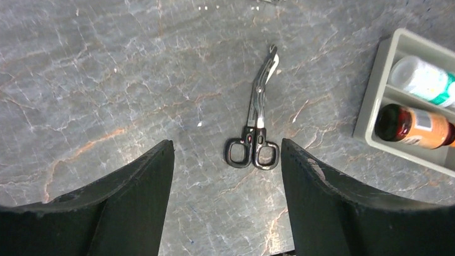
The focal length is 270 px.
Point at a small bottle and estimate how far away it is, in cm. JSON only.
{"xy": [411, 126], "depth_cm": 29.4}
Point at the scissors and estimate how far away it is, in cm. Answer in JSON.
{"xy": [253, 142], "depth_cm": 30.7}
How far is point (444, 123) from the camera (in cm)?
30.2
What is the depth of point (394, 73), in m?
0.330
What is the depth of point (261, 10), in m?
0.317
